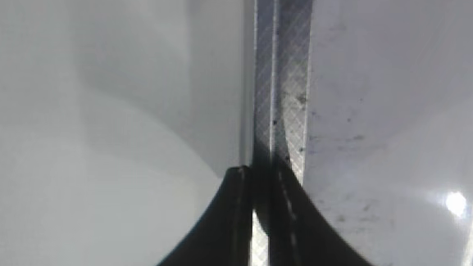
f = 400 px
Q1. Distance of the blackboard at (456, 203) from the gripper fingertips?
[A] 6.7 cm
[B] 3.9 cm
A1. A

